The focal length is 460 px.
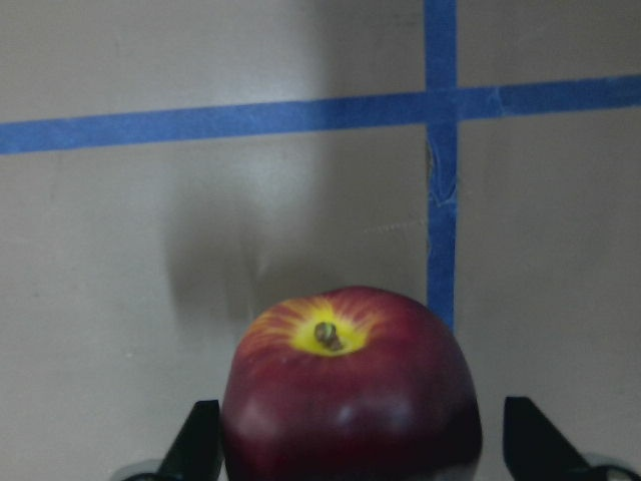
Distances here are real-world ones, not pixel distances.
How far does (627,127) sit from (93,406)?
0.712 feet

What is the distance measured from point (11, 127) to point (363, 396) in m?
0.137

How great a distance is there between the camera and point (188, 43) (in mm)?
141

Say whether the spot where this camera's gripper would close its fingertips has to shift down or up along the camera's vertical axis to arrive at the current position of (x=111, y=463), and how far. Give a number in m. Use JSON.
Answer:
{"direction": "down", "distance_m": 0.034}

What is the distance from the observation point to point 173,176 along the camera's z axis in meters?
0.154

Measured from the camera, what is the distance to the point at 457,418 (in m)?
0.127

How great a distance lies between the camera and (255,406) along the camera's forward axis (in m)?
0.118

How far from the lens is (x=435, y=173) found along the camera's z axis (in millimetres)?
155

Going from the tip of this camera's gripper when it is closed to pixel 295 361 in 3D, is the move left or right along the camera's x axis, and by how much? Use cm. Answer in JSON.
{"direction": "left", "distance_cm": 2.0}

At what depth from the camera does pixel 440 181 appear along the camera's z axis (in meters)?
0.156

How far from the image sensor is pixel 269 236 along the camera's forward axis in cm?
16.1

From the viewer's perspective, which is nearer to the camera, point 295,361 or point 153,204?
point 295,361

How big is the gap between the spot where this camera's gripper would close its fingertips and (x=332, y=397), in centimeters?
5.2

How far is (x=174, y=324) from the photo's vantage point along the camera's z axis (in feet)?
0.561

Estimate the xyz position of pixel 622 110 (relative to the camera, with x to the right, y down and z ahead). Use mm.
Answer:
(96, -42, 149)

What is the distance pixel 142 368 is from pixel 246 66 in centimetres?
11.7

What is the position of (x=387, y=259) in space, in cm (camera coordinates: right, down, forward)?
(2.3, 0.6, 16.4)

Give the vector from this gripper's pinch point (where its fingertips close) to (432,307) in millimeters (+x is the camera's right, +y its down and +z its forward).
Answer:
(28, -34, 10)

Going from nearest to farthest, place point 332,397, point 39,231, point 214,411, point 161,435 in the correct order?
point 332,397, point 214,411, point 39,231, point 161,435

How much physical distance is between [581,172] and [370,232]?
0.073 metres

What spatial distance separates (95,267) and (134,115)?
0.182 ft

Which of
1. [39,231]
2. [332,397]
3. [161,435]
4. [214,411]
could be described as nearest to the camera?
[332,397]

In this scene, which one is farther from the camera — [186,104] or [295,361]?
[186,104]

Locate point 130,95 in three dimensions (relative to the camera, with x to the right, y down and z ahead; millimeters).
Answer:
(-60, -46, 145)

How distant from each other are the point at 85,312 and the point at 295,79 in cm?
11.2

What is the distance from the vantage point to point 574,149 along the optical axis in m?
0.153
